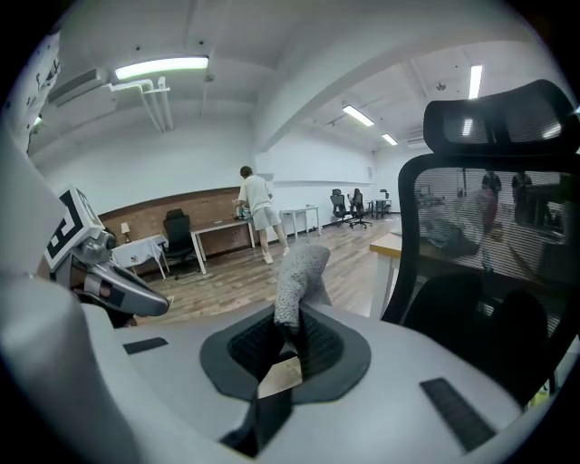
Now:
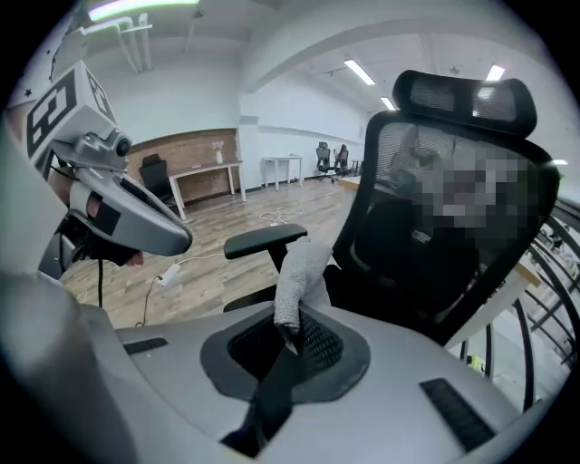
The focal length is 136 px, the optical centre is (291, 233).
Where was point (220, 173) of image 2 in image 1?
[241, 228]
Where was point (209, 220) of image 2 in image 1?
[229, 276]
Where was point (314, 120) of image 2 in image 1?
[325, 170]
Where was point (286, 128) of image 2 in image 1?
[300, 180]
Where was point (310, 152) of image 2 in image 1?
[325, 201]
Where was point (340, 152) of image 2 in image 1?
[354, 196]
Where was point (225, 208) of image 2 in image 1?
[245, 263]
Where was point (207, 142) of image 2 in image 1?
[227, 199]
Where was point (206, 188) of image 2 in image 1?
[227, 242]
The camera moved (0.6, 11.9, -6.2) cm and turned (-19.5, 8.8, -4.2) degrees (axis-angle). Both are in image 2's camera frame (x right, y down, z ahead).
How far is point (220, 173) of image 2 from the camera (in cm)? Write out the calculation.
In image 1: (241, 228)
Lens distortion: too large to triangulate
Depth by eye ≈ 256.3 cm
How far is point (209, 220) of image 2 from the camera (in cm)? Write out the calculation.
In image 1: (229, 276)
Lens distortion: too large to triangulate
Depth by eye ≈ 183.2 cm
